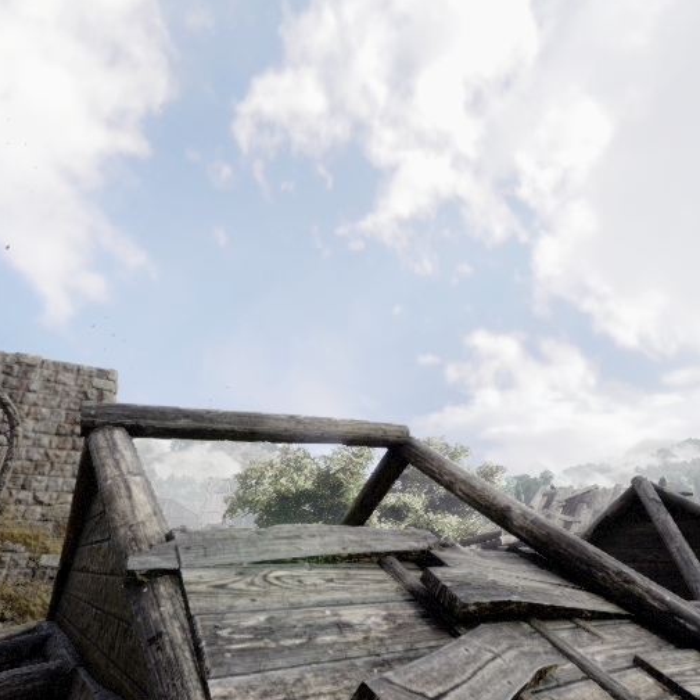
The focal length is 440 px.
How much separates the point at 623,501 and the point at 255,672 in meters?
14.1

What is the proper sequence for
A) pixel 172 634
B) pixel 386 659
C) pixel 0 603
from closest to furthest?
pixel 172 634 < pixel 386 659 < pixel 0 603

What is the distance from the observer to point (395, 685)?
2.06 m

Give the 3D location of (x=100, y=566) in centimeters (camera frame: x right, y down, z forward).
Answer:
(-253, 222, 436)

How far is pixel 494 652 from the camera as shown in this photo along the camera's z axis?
2.76 metres

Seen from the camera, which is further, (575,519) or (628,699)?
(575,519)

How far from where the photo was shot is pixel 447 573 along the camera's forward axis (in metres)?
3.45

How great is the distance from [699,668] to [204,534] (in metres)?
4.15

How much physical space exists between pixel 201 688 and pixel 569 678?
248 cm

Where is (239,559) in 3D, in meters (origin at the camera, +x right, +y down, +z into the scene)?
(-0.80, 1.53, 3.12)

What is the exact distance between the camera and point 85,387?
14.4m

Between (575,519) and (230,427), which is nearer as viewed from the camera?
(230,427)

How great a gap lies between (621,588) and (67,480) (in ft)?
46.8

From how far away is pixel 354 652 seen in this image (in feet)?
8.39

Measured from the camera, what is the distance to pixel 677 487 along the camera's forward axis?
178 ft

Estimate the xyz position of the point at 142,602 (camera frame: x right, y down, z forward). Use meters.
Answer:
(-1.29, 1.59, 2.67)

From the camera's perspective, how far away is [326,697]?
2.16m

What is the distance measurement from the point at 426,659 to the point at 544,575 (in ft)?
9.39

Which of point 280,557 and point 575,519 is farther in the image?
point 575,519

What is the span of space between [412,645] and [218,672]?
50.9 inches

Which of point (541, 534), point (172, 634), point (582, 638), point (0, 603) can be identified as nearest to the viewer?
point (172, 634)

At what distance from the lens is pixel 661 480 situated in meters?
23.1

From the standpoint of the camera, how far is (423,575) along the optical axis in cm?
340
